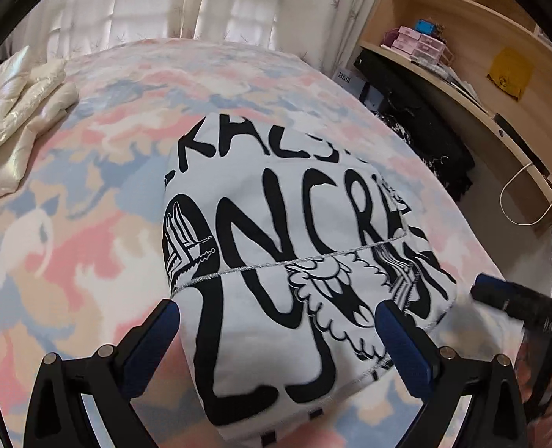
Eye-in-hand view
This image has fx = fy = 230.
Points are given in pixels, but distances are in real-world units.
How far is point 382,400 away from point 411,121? 38.4 inches
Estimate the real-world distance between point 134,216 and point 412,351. 10.3 inches
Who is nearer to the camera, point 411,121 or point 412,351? point 412,351
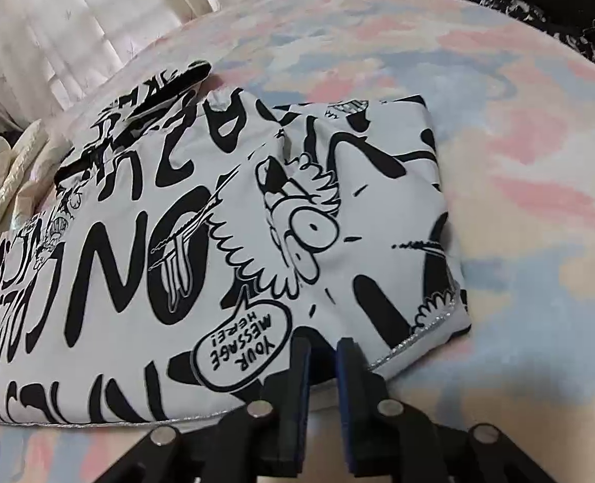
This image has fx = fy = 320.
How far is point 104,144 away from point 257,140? 11.9 inches
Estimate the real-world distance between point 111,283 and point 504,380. 9.5 inches
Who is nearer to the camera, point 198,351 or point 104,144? point 198,351
